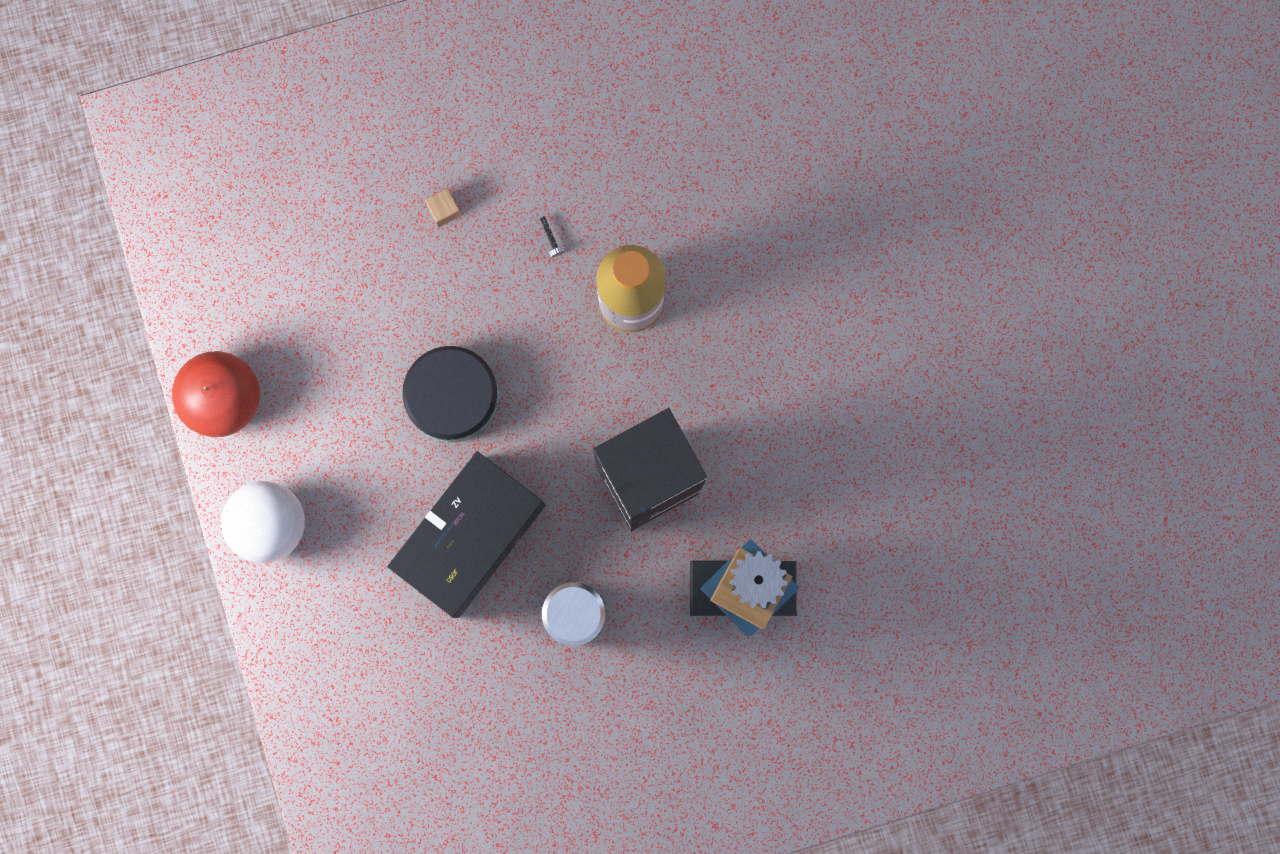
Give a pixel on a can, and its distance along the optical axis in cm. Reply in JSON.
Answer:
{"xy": [574, 614], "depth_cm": 156.1}

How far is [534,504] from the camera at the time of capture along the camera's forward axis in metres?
1.64

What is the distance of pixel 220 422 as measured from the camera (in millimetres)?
1652

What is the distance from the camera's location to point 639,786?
66.10 inches

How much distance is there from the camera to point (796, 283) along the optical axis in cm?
172.7

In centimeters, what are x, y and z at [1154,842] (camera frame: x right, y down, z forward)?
(64.0, 51.7, 233.3)

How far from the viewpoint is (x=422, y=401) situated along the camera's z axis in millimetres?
1679

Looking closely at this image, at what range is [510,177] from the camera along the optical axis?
5.696 ft

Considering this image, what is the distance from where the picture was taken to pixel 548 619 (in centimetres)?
156.1

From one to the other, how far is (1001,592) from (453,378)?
0.53m

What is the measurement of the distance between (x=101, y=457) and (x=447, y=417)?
2.848 feet

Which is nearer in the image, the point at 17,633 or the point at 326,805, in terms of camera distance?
the point at 326,805

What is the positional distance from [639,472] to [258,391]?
0.39 metres

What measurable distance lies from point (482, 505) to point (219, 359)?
26.7 centimetres

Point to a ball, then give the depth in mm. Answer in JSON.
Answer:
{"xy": [262, 521], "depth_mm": 1630}

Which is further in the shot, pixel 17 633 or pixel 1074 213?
pixel 17 633

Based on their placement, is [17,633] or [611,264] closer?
[611,264]

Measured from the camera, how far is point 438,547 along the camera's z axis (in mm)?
1638

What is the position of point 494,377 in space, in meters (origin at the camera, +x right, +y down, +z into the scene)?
(-0.131, -0.044, 1.685)
